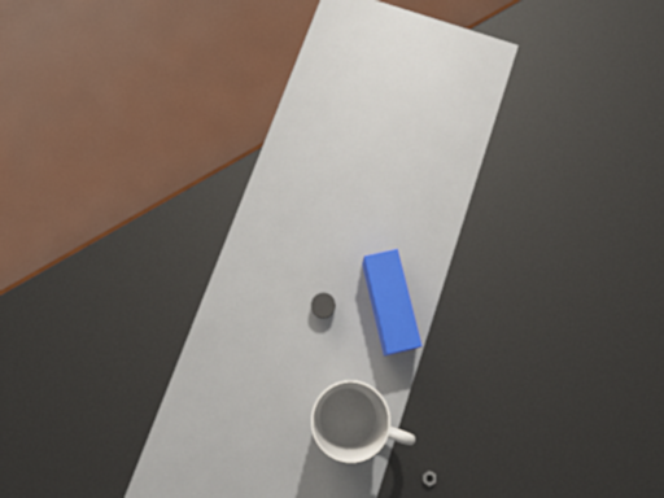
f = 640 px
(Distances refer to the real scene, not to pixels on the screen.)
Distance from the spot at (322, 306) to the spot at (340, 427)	131 millimeters
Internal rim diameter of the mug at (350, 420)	72 millimeters
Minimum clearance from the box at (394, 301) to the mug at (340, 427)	41 millimeters
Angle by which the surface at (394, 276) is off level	0 deg
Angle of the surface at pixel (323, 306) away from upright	90 deg
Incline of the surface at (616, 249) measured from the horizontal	0 deg
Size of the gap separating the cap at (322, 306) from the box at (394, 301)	40 millimeters
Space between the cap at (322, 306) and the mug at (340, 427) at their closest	76 millimeters
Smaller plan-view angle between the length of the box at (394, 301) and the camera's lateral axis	77 deg
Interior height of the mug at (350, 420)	83 millimeters
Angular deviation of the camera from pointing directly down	12 deg
